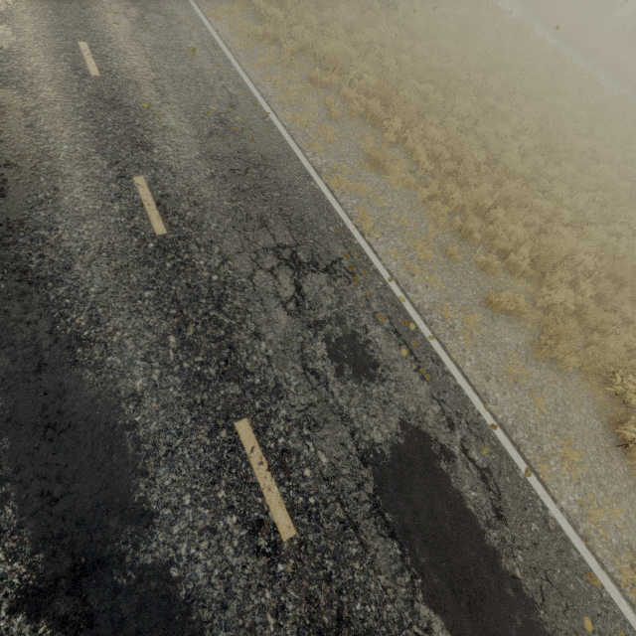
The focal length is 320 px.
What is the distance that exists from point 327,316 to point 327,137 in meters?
5.60

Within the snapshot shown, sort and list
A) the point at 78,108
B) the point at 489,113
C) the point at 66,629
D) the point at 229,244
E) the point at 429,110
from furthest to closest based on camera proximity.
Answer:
the point at 489,113 > the point at 429,110 > the point at 78,108 > the point at 229,244 > the point at 66,629

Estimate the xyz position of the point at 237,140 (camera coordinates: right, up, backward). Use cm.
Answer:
(-186, 407, -729)

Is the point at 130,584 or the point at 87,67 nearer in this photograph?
the point at 130,584

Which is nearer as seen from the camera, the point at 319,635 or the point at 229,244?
the point at 319,635

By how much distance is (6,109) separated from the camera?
6.12 meters

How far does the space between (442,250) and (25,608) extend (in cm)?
839

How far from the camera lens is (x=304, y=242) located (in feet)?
20.4

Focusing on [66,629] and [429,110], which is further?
[429,110]

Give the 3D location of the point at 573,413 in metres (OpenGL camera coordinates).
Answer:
(4.78, -1.79, -5.94)

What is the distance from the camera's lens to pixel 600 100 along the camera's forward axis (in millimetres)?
14359

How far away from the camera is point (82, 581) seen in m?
3.22

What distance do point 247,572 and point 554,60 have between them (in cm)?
2428

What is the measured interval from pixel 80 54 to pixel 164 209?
5.35 metres

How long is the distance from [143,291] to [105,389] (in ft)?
5.03

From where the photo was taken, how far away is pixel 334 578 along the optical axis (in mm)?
3660

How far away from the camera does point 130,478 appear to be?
3703 millimetres

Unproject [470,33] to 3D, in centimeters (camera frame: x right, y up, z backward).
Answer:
(715, 1334, -1490)

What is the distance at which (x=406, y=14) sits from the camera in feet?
44.8

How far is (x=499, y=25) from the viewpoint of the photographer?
17062 millimetres

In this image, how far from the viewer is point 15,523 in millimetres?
3330

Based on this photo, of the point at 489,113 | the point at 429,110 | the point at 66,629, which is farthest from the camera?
the point at 489,113

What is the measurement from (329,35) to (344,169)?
809 centimetres
